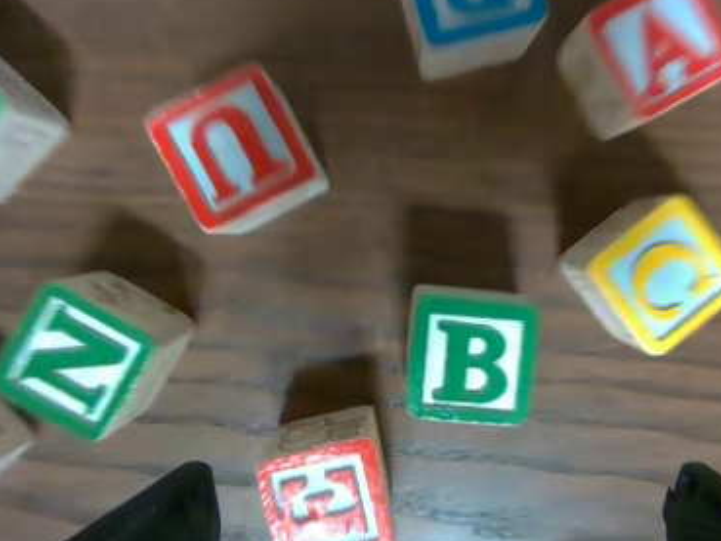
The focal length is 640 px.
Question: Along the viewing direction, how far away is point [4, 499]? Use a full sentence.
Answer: The estimated depth of point [4, 499] from the camera is 7.5 in.

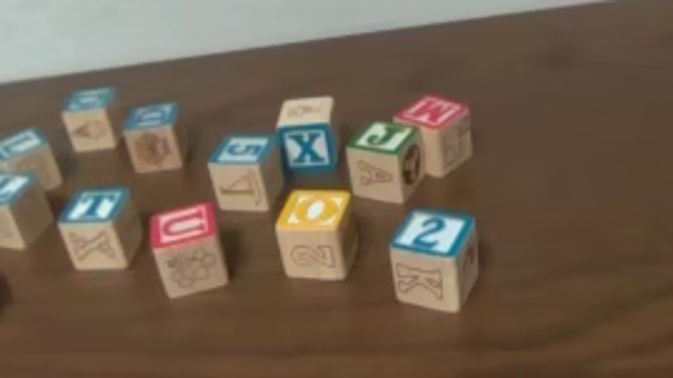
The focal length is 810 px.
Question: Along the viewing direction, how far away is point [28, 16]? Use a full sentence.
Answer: The estimated depth of point [28, 16] from the camera is 24.2 in.

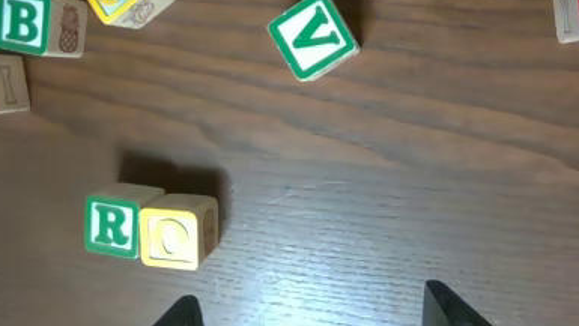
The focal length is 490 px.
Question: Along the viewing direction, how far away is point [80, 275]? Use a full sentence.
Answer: The estimated depth of point [80, 275] from the camera is 11.5 in.

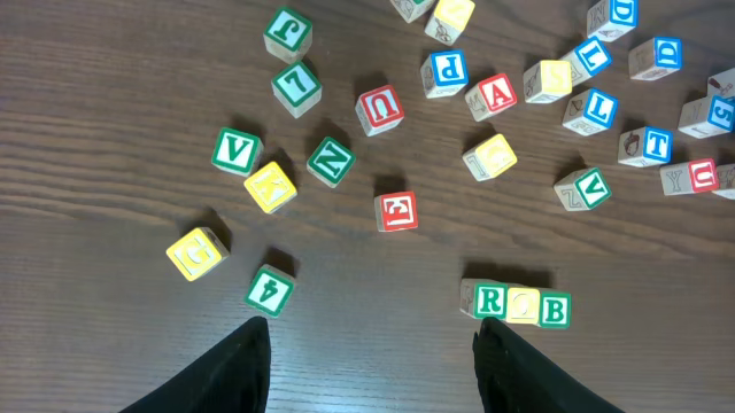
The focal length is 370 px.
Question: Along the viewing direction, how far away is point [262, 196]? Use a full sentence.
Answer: The estimated depth of point [262, 196] from the camera is 11.4 in.

